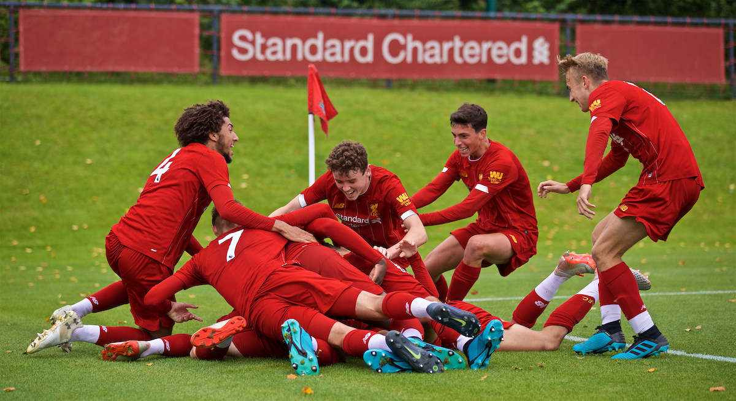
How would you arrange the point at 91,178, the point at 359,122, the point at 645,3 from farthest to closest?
the point at 645,3
the point at 359,122
the point at 91,178

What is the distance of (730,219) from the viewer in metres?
27.3

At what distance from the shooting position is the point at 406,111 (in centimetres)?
3350

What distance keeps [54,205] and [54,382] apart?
18.8 meters

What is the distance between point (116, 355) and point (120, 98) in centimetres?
2477

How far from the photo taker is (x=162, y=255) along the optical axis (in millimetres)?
9117

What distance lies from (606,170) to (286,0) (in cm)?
3548

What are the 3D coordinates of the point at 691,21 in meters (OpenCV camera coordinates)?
(9.33, -5.15, 35.62)

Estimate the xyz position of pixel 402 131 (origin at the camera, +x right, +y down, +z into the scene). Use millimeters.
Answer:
(885, -1763, 31562)

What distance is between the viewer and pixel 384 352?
6.96 meters

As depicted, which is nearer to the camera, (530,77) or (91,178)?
(91,178)

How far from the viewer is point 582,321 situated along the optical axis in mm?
11648

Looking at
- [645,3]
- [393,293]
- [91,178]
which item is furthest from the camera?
[645,3]

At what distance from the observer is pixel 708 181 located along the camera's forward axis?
29.8 meters

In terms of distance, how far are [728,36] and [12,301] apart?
92.0 feet

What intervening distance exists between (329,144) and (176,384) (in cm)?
2281

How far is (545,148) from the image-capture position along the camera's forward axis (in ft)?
102

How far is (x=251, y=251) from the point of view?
8.23 metres

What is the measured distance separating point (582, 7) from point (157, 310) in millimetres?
38582

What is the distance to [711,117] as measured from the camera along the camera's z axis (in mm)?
35031

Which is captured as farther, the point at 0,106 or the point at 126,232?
the point at 0,106

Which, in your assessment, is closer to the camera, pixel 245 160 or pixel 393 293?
pixel 393 293

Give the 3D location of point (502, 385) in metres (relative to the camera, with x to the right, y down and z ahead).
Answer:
(0.71, 0.97, 6.47)
